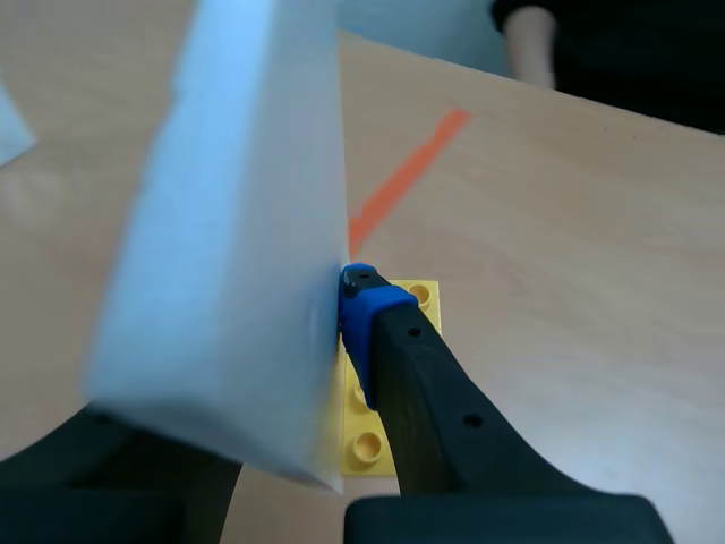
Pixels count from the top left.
[INFO] the spot at pixel [674, 379] z-depth: 26.3 cm
[INFO] the spot at pixel [667, 299] distance to camera: 30.1 cm
[INFO] camera-to-spot at pixel [45, 253] distance: 31.5 cm
[INFO] closer to viewer the spot at pixel [657, 320] vs the spot at pixel [508, 226]: The spot at pixel [657, 320]
[INFO] the spot at pixel [374, 192] vs the spot at pixel [646, 44] farther: The spot at pixel [646, 44]
[INFO] line length the spot at pixel [667, 299] to the spot at pixel [45, 253]: 43.9 cm
